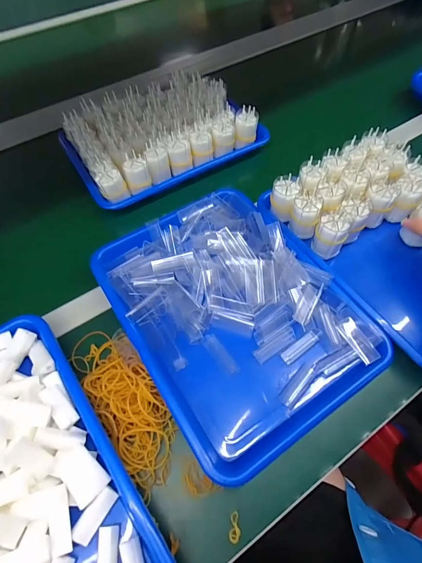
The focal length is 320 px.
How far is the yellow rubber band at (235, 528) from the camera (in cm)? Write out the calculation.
Edge pixels: (235, 511), (234, 545)
Real span ≈ 3.2 cm
Apparent span = √((235 − 234)² + (545 − 511)²) = 34 px
Depth = focal length × real span / apparent span = 320 × 3.2 / 34 = 30.1 cm
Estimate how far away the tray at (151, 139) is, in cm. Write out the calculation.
Edge pixels: (83, 180), (255, 107)
Real span ≈ 33.4 cm
Apparent span = √((255 − 83)² + (180 − 107)²) = 187 px
Depth = focal length × real span / apparent span = 320 × 33.4 / 187 = 57.2 cm
